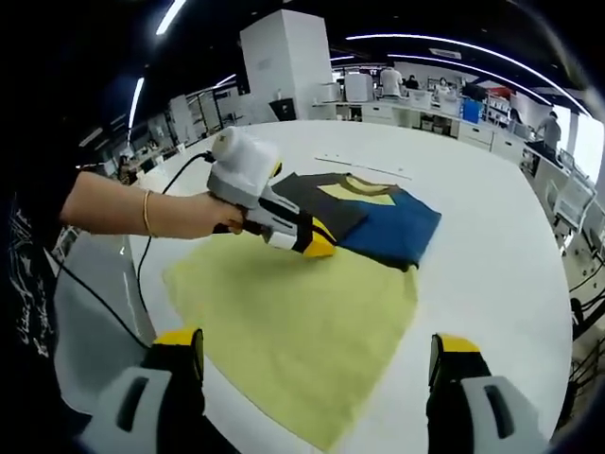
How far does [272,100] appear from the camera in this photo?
8.247 ft

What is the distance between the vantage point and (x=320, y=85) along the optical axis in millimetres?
2079

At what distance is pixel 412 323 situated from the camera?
19.0cm

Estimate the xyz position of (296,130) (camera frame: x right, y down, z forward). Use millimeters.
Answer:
(-89, -598, 951)

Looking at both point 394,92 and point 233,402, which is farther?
point 394,92

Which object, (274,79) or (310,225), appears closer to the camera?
(310,225)

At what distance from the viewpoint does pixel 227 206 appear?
20.0 centimetres

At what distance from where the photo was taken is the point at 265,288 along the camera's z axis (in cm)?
25.3

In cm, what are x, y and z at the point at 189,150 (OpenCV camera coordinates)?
(-98.2, -71.8, 124.1)

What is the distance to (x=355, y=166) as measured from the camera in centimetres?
49.5

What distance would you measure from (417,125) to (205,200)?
4.857 metres

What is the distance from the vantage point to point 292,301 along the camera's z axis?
0.234 m

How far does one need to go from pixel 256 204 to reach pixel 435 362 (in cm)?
20.5

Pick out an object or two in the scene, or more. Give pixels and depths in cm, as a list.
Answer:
- yellow template [302, 332]: 20.3 cm
- garment [384, 218]: 31.7 cm

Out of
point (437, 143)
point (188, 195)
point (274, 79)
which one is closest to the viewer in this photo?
point (188, 195)

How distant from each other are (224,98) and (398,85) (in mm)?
5093

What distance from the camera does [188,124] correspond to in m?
4.543

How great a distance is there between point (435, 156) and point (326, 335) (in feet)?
2.106
